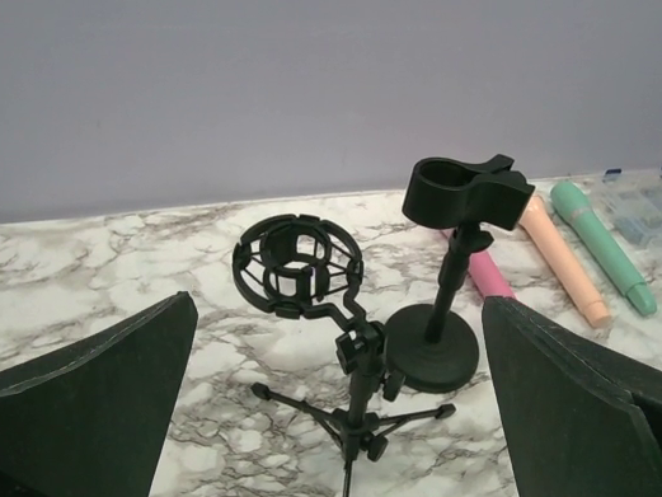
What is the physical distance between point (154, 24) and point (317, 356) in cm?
39.3

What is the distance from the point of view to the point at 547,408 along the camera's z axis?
0.098 metres

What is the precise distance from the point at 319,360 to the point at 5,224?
443 millimetres

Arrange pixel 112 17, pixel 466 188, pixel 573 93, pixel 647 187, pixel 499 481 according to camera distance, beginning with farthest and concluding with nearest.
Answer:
pixel 647 187
pixel 573 93
pixel 112 17
pixel 499 481
pixel 466 188

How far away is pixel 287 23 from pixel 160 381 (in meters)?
0.523

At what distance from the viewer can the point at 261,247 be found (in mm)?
355

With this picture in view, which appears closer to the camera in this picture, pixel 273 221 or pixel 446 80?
pixel 273 221

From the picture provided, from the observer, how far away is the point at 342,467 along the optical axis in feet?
1.470

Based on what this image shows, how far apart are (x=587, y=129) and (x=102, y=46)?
686mm

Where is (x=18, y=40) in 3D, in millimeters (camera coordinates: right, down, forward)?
(-318, -213, 523)

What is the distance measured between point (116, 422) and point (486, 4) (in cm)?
63.4

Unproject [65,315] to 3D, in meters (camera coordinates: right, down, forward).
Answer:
(-0.286, 0.073, 0.553)

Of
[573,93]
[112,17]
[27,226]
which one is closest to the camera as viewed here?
[112,17]

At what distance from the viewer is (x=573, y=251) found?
67.5 centimetres

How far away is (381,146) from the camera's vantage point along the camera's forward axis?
2.317 ft

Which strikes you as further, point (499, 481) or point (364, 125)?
point (364, 125)

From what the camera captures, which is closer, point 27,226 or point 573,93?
point 27,226

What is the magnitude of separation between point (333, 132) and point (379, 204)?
12.5 centimetres

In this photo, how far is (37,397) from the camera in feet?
0.265

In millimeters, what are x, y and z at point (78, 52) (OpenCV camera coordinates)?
(-268, -208, 542)

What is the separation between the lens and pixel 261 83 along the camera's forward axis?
60.7cm

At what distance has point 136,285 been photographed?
0.590 meters

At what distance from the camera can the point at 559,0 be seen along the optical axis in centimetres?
60.5
